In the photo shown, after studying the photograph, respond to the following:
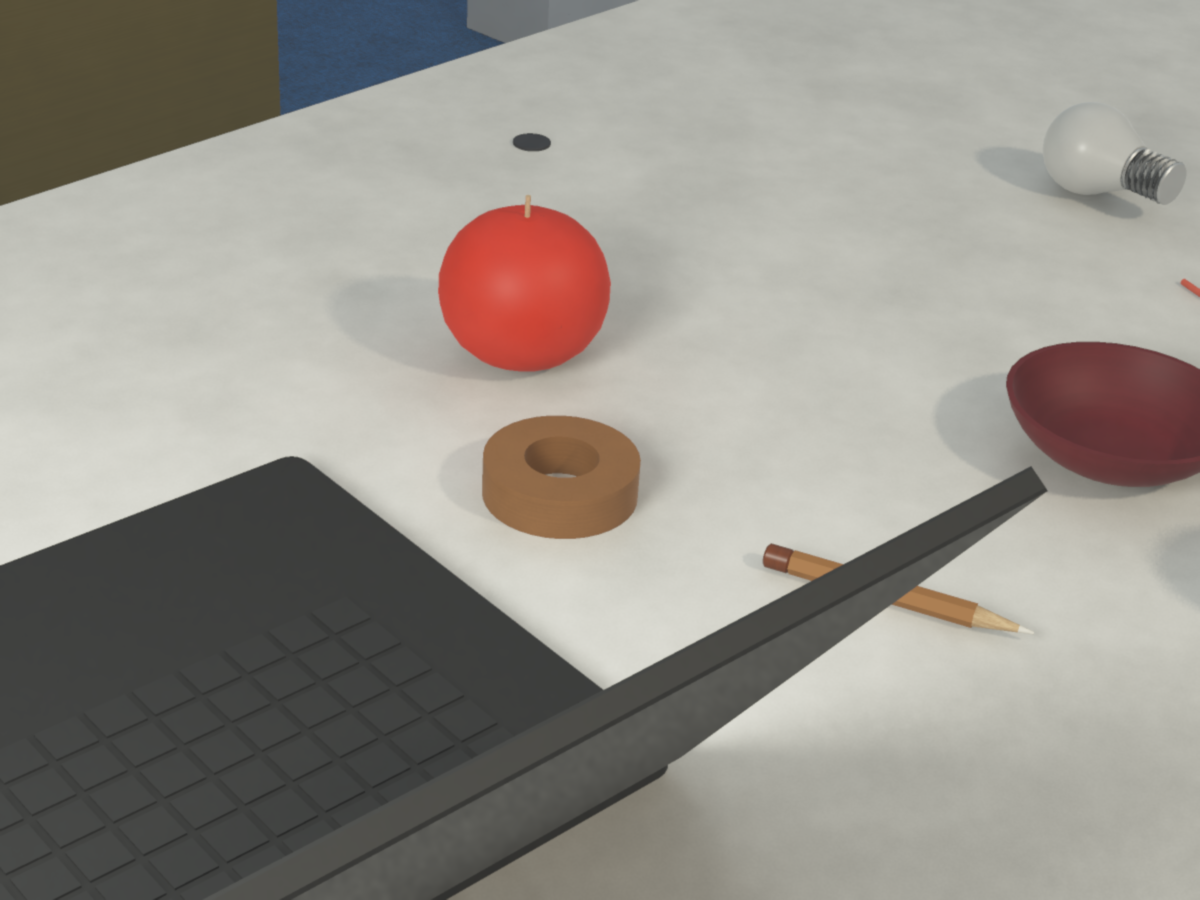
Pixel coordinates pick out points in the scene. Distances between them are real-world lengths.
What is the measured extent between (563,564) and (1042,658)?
19.3 centimetres

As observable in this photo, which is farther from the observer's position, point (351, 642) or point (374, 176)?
point (374, 176)

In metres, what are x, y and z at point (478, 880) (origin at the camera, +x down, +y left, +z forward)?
(0.141, 0.040, 0.637)

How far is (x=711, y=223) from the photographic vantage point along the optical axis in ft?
3.496

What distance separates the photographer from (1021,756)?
2.322ft

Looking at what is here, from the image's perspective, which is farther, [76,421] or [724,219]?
[724,219]

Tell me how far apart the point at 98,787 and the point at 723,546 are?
11.01 inches

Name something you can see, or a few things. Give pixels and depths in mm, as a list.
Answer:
- pencil [911,602]: 773 mm
- bulb [1107,156]: 1089 mm

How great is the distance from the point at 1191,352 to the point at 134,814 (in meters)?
0.584

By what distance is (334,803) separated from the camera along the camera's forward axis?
0.648 metres

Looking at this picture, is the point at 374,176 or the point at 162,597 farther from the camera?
the point at 374,176

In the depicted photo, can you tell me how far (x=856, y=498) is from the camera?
844mm

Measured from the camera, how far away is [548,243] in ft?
2.882

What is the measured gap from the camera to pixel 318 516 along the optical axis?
2.588ft

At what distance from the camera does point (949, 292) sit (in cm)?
101.3

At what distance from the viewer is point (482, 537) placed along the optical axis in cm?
80.4

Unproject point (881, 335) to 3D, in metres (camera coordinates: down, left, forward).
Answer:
(-0.057, -0.140, 0.969)

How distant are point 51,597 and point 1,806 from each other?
115 millimetres
